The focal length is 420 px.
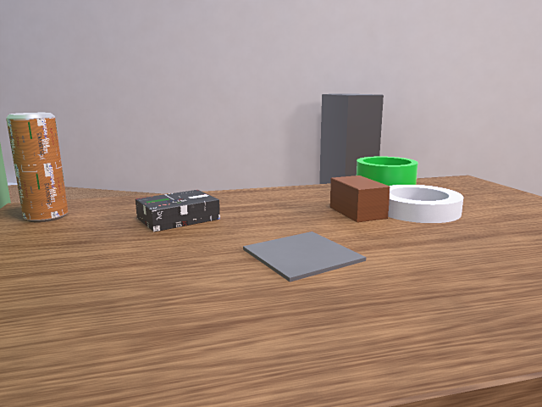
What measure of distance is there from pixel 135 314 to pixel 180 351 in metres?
0.064

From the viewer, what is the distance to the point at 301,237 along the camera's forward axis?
1.522ft

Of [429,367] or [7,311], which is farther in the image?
[7,311]

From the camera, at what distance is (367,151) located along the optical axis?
9.115ft

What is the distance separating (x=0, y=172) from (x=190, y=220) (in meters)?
0.311

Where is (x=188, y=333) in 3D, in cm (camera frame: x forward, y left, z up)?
(29.2, 5.7, -9.0)

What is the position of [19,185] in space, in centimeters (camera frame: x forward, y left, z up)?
(52.2, 31.1, 2.3)

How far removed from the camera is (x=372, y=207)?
1.734 feet

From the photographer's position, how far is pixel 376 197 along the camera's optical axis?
0.527 m

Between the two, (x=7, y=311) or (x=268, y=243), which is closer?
(x=7, y=311)

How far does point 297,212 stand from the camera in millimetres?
572

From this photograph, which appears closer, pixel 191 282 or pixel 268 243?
pixel 191 282

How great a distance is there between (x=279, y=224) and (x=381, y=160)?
0.281m

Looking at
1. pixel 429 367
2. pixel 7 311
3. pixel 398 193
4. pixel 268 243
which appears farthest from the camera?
pixel 398 193

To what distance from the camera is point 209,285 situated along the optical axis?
1.190 ft

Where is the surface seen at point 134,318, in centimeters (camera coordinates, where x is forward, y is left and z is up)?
(31.1, 10.1, -8.5)

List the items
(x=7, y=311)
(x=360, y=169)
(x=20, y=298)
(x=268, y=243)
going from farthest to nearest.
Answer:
1. (x=360, y=169)
2. (x=268, y=243)
3. (x=20, y=298)
4. (x=7, y=311)

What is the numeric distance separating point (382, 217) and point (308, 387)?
33.4cm

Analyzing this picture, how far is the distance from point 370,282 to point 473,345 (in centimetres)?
10.4

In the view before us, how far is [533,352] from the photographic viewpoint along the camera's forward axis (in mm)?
269

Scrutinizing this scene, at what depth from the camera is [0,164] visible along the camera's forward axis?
0.609 metres

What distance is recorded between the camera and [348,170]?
2781 mm

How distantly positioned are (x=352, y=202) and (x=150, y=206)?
24.9 centimetres
